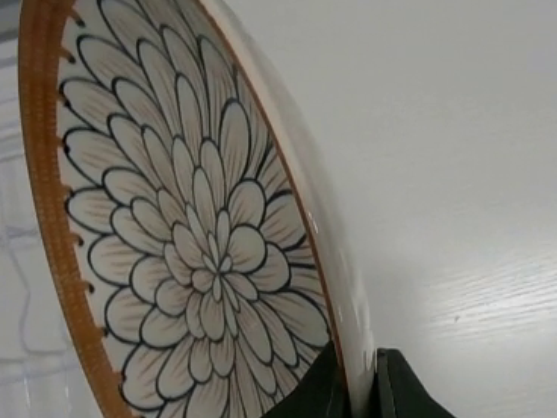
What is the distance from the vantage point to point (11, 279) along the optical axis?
1.618 ft

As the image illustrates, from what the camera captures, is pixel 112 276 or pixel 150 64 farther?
pixel 112 276

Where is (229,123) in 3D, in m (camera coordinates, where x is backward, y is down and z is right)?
(-0.181, -0.024, -0.014)

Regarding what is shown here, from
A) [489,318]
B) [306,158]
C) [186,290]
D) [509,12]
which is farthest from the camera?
[509,12]

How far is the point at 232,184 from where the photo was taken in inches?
7.49

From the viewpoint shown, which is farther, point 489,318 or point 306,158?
point 489,318

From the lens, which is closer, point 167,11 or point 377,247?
point 167,11

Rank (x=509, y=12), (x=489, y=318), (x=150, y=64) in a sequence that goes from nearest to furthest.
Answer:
1. (x=150, y=64)
2. (x=489, y=318)
3. (x=509, y=12)

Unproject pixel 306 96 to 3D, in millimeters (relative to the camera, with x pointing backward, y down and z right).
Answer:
(-474, -86, 23)

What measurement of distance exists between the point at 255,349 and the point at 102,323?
7.7 centimetres

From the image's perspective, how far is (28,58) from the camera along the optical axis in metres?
0.23

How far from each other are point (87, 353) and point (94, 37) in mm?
124

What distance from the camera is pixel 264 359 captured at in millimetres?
202

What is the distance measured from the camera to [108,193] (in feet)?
0.79

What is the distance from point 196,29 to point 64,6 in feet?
0.20

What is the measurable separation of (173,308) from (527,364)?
11.27 inches

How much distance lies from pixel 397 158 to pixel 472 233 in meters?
0.08

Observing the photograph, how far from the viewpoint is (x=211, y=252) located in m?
0.21

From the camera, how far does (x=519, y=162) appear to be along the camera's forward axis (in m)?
0.43

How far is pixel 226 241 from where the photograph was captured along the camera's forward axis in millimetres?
203

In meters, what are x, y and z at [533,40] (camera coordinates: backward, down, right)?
(-0.447, -0.130, 0.195)

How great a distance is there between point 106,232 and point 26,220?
28.6 cm

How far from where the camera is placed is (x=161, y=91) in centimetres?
20.6
